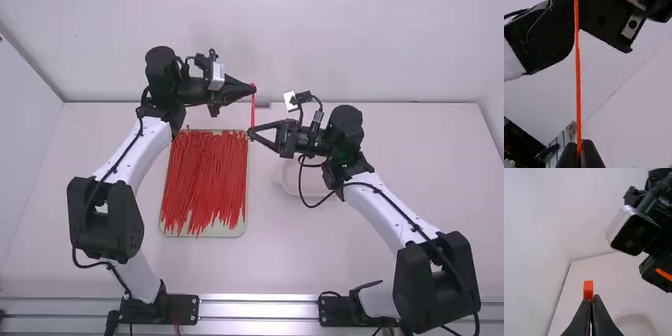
Q: Estimate the camera's range to the point at [574, 89]. Use millimeters. Return JSON.
A: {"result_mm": 845}
Q: Estimate the camera's range to the point at [593, 89]. Use millimeters. Return JSON.
A: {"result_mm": 854}
Q: Estimate the camera's range to the point at [526, 165]. Use millimeters. Return JSON.
A: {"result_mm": 1980}
Q: Estimate the camera's range to the point at [525, 116]. Use millimeters. Return JSON.
A: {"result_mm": 856}
Q: Estimate the camera's range to the point at [601, 95]. Use millimeters. Return JSON.
A: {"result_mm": 866}
Q: Estimate the camera's range to the point at [511, 97]. Use millimeters. Return JSON.
A: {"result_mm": 822}
Q: Estimate the distance from the camera to the point at [644, 113]. Use millimeters. Return JSON.
A: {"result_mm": 662}
Q: How much is the distance from the point at [644, 113] to the point at [574, 89], in millimeters? Return JSON.
A: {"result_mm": 286}
